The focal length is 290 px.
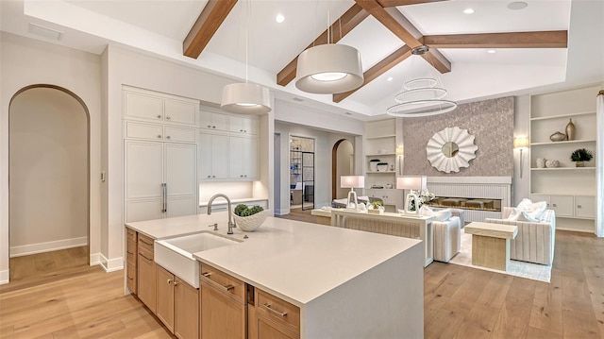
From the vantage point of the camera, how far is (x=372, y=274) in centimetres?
149

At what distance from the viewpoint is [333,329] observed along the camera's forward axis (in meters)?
1.24

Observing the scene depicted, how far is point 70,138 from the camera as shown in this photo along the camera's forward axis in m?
4.88

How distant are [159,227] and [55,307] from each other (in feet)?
4.32

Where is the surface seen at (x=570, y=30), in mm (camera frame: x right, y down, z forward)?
(3353, -1732, 3650)

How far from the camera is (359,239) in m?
2.12

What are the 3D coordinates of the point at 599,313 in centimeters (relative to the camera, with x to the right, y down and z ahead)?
(267, 129, 262)

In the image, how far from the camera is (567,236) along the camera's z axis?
5668 millimetres

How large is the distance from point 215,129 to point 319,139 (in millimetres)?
5437

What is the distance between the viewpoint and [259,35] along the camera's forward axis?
4707mm

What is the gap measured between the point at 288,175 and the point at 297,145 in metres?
1.54

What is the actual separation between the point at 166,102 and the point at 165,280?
3.13m

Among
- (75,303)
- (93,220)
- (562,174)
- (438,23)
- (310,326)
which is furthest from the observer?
(562,174)

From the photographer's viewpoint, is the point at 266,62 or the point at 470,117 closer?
the point at 266,62

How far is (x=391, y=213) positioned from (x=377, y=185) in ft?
17.7

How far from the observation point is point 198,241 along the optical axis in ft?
8.07

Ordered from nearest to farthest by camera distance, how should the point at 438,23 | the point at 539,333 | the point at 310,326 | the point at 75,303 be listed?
the point at 310,326 < the point at 539,333 < the point at 75,303 < the point at 438,23

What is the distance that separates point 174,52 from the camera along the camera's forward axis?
14.4 ft

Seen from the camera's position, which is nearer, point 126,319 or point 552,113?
point 126,319

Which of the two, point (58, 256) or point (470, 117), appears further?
point (470, 117)

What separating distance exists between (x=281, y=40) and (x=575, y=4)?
374cm

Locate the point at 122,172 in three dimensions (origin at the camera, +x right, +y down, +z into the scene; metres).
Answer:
(-2.46, 0.04, 4.00)

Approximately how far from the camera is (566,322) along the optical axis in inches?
97.1
